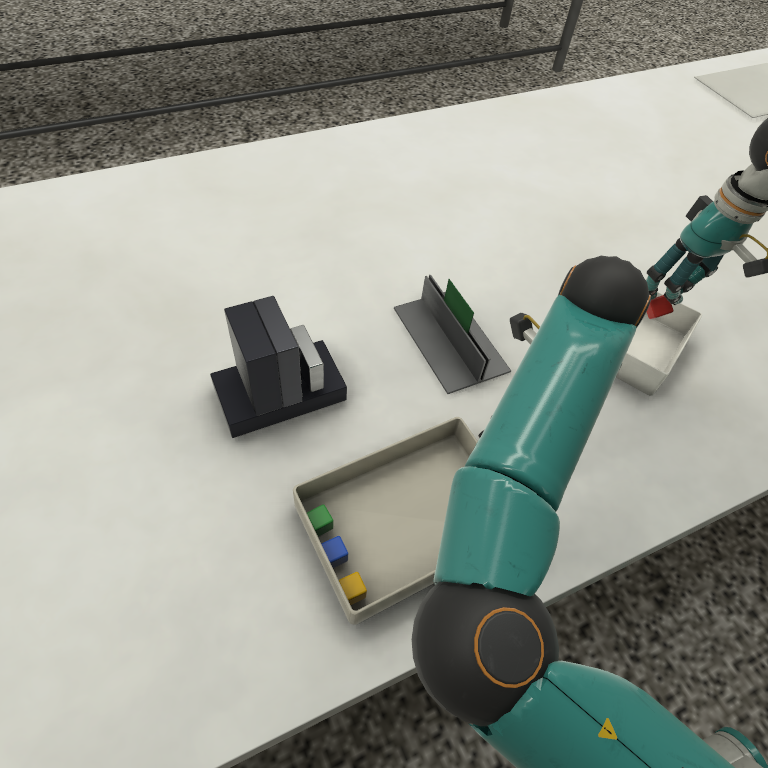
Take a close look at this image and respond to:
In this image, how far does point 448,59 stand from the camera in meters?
3.333

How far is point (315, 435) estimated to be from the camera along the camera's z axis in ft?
2.808

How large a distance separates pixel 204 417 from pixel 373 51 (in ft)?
10.339

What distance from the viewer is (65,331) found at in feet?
3.076

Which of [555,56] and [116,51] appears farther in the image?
[555,56]

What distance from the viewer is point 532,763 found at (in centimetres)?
34.1

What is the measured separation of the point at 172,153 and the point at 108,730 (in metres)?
2.527

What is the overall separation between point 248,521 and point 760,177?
735 mm

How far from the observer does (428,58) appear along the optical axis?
130.85 inches

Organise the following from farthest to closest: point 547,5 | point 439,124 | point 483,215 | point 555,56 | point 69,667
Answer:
1. point 547,5
2. point 555,56
3. point 439,124
4. point 483,215
5. point 69,667

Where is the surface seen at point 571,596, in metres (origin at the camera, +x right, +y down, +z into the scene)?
(0.504, 0.571, 1.564)

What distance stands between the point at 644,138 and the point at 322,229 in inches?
33.67

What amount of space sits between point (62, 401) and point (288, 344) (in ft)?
1.239

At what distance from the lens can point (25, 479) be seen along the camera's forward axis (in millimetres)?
784

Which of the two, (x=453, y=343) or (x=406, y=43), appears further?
(x=406, y=43)

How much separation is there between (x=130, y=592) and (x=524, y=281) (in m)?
0.814

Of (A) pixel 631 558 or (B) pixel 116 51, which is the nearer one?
(A) pixel 631 558

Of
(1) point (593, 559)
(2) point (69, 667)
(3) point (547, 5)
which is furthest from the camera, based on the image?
(3) point (547, 5)

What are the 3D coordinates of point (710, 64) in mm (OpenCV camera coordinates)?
(941, -921, 1676)

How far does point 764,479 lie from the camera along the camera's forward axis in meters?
0.865

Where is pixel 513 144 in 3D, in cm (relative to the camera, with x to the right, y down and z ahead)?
(30.2, -55.8, 135.5)

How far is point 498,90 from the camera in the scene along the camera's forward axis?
3162 millimetres

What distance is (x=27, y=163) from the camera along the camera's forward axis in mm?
2500
